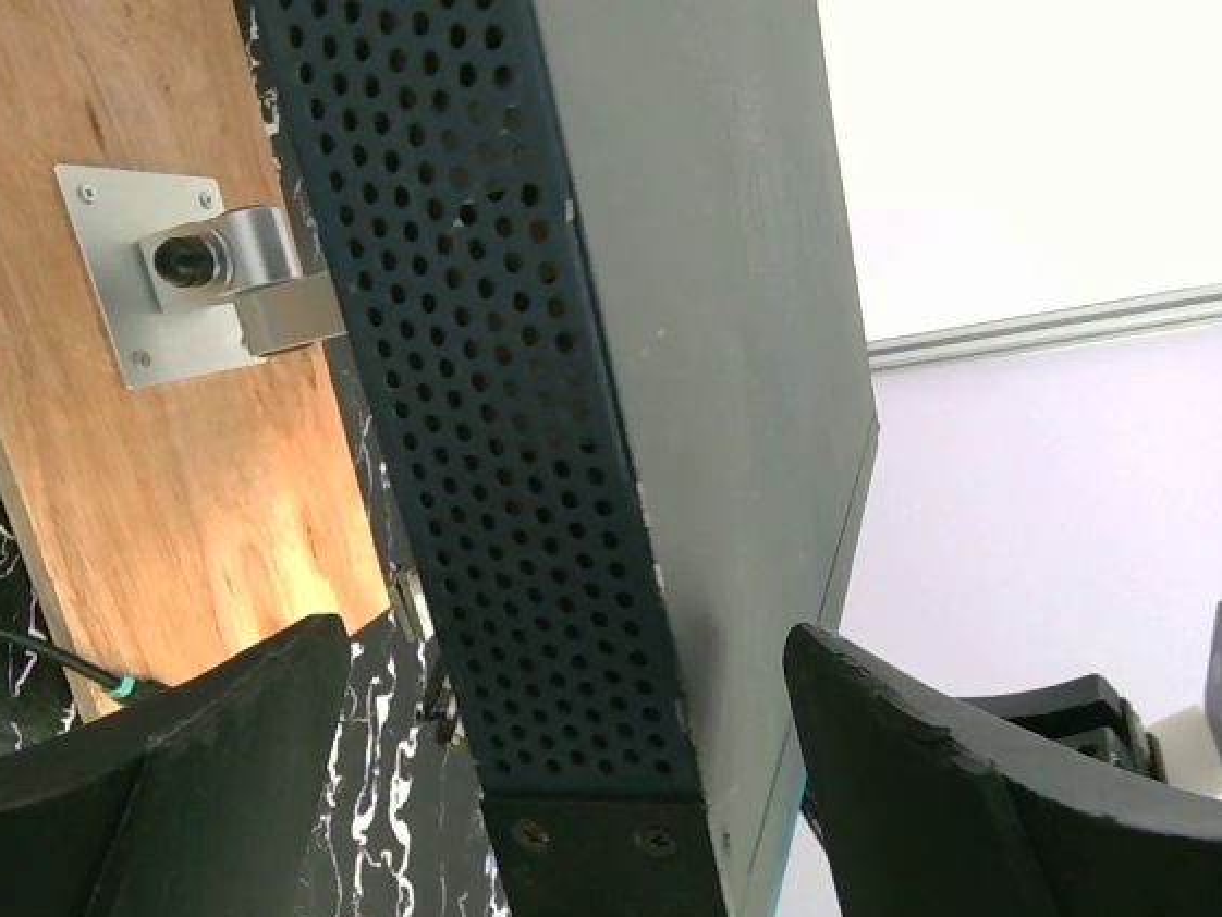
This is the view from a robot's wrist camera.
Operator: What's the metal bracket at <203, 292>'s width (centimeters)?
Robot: around 9.2 centimeters
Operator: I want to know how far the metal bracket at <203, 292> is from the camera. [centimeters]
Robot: around 40.1 centimeters
